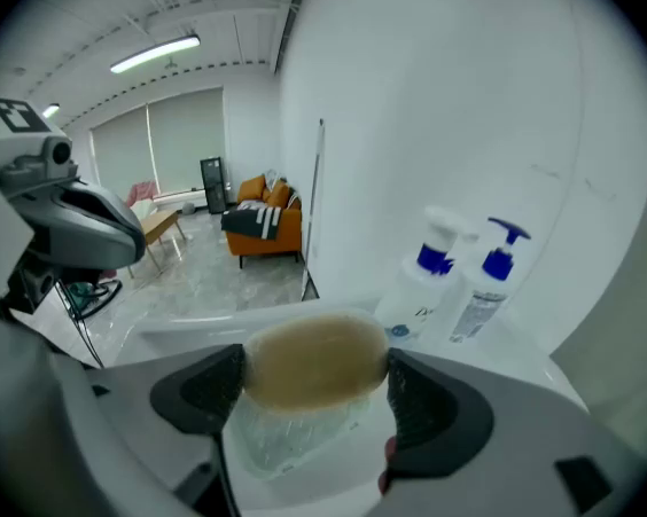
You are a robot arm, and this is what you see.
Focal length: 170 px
Prompt: Given pixel (259, 141) and pixel (197, 296), return the one closer to the camera.
Response: pixel (197, 296)

Prompt: Depth to the soap at pixel (314, 359), please.
Response: 7 cm

Prompt: Which of the two, pixel (302, 334) or pixel (321, 277), is further from the camera?
Response: pixel (321, 277)

Prompt: Depth reading at pixel (404, 180)?
Response: 36 cm

Prompt: Pixel (226, 241) closer than pixel (431, 125)?
Response: no

